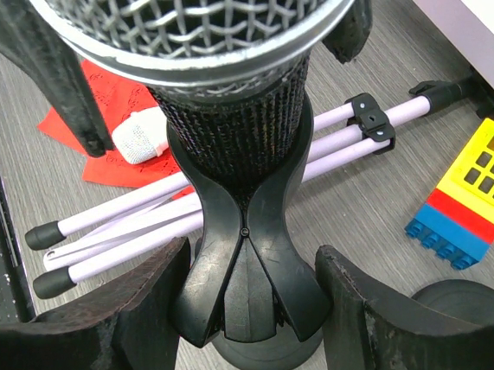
To give the yellow block @ (492, 172) more sideways clearance from the white microphone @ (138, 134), which way should the yellow block @ (492, 172) be slid in the image, left or right?
Answer: Right.
Which sideways nudge to the white microphone is the risky one with the yellow block @ (492, 172) nearby, right or left from the camera's view?
Answer: Right.
